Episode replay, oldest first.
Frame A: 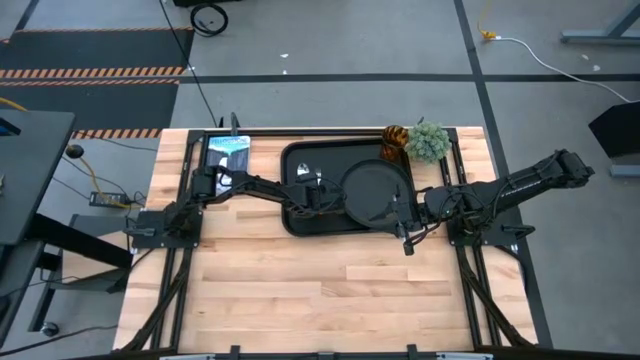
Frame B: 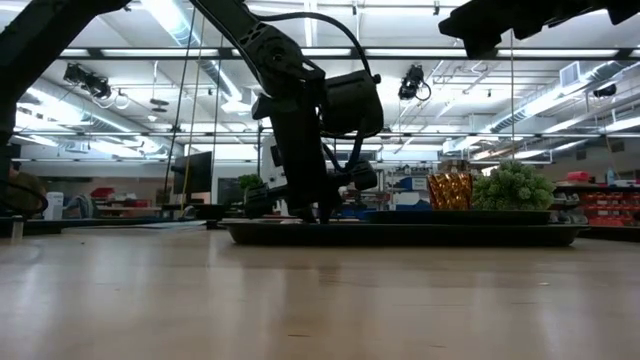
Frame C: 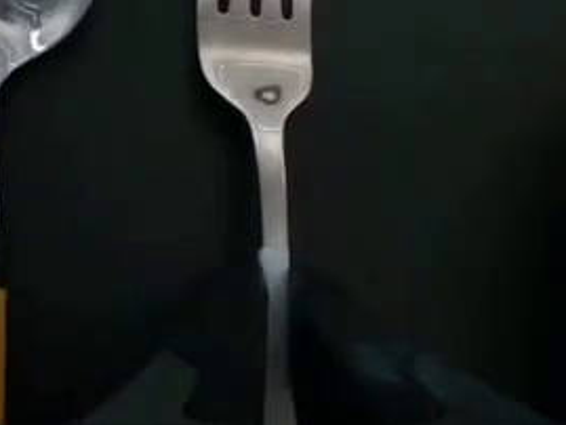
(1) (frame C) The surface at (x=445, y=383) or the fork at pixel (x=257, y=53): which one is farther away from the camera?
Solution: The fork at pixel (x=257, y=53)
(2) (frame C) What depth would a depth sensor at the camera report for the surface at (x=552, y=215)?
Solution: 145 millimetres
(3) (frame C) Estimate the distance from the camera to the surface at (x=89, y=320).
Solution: 106 millimetres
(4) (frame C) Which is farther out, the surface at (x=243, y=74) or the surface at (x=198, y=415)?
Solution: The surface at (x=243, y=74)
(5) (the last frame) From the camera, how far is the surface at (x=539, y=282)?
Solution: 140 millimetres
